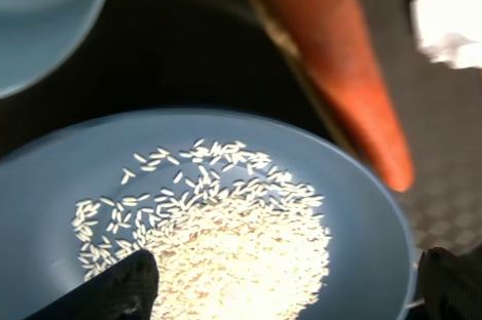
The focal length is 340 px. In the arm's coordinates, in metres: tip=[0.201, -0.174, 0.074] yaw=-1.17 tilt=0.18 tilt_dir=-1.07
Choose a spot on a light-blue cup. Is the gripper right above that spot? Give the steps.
Light-blue cup: at (31, 3)
Going straight down, the gripper lands at: (259, 150)
Offset right in the image ≈ -0.084 m
Offset up in the image ≈ 0.067 m
Image right, in the arm's axes = (cos(yaw), sin(yaw)) = (cos(-1.17), sin(-1.17)) = (0.390, -0.921)
Image up, in the arm's axes = (-sin(yaw), cos(yaw)) = (0.921, 0.390)
Move = offset right * image right + offset up * image up = -0.084 * (0.390, -0.921) + 0.067 * (0.921, 0.390) = (0.029, 0.103) m
Goal = tip + move = (0.201, -0.174) + (0.029, 0.103) = (0.230, -0.071) m
Length of the move = sqrt(0.029^2 + 0.103^2) = 0.107 m
Lined up (within 0.02 m)? 0.107 >= 0.02, so no
